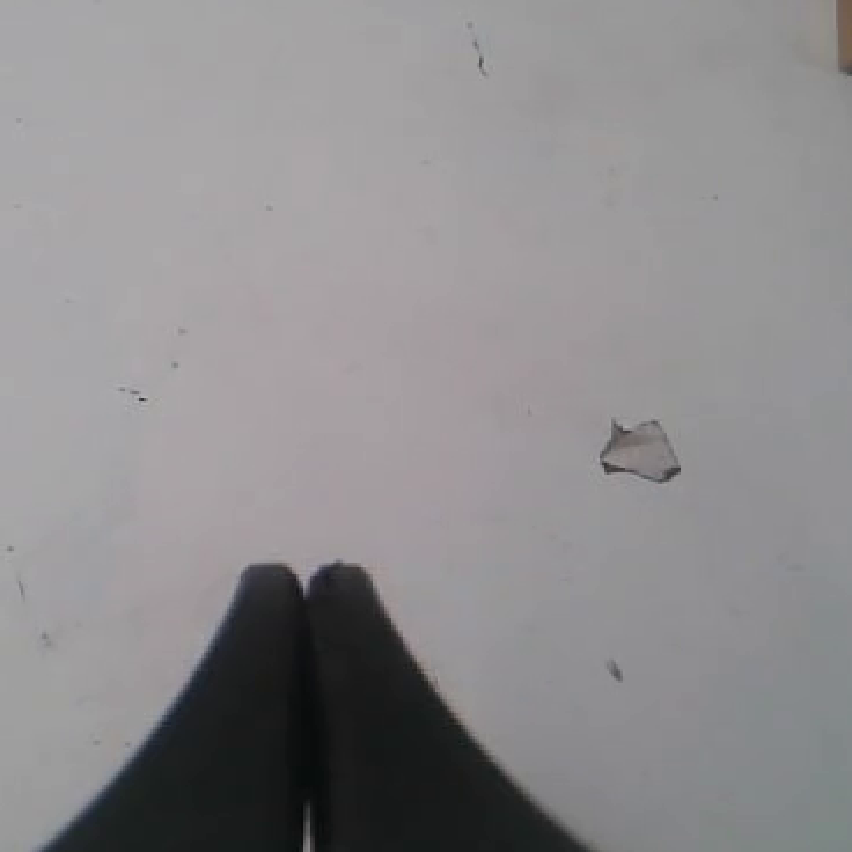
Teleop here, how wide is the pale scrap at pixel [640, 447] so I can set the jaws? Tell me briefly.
About 19 mm.
